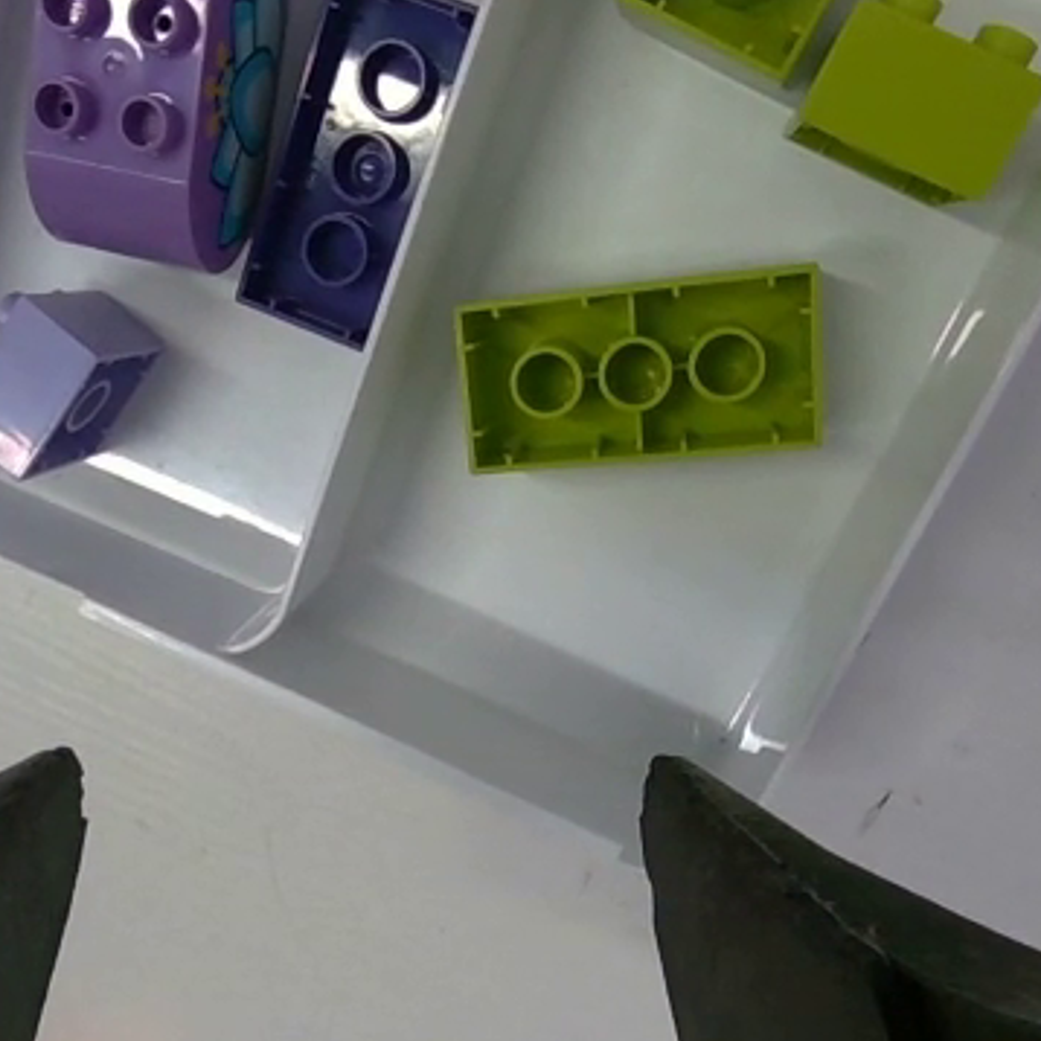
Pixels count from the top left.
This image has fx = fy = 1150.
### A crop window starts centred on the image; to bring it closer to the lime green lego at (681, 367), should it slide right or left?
right

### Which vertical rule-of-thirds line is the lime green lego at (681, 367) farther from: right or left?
left

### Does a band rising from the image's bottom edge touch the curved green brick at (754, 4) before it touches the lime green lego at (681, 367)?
no

